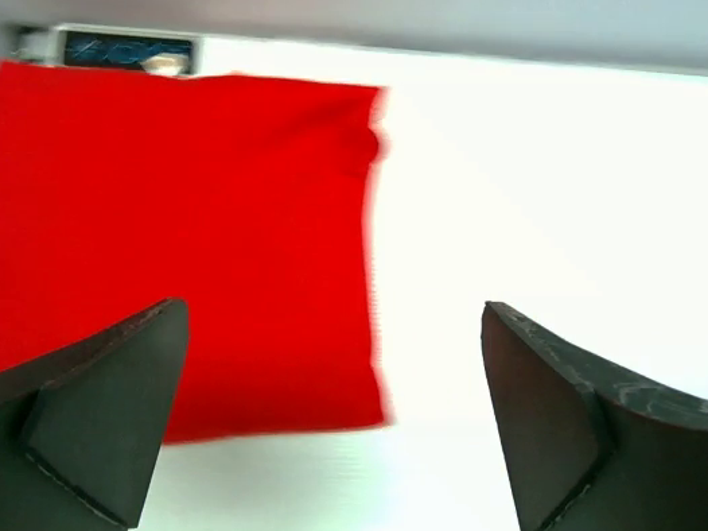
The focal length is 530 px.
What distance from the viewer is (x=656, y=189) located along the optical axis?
462mm

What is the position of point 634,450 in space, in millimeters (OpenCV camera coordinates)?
(36, 24, 68)

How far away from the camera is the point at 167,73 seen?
425 millimetres

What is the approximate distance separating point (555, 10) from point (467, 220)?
180mm

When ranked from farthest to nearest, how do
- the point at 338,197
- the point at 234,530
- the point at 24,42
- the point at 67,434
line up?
the point at 24,42, the point at 234,530, the point at 338,197, the point at 67,434

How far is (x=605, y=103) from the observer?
1.541 feet

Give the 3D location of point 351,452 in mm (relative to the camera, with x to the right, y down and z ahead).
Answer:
(-1, 137, 392)

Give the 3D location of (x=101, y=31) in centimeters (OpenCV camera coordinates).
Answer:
(-20.7, -19.2, 42.4)

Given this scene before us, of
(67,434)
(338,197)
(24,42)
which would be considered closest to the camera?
(67,434)

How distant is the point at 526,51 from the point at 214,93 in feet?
0.962

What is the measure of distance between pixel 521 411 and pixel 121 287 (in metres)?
0.253

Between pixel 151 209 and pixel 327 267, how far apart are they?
109 millimetres

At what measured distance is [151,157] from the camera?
1.035 feet

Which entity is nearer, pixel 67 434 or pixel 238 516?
pixel 67 434

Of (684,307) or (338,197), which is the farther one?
(684,307)

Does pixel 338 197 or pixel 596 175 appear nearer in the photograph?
pixel 338 197

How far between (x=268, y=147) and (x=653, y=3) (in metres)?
0.327

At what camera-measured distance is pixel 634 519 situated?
7.0 cm

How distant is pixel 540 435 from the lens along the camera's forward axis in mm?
102

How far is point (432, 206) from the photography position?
1.419 ft

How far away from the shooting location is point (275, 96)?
32.4 centimetres

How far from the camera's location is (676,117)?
47.7cm

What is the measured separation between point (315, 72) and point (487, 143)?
0.518 feet
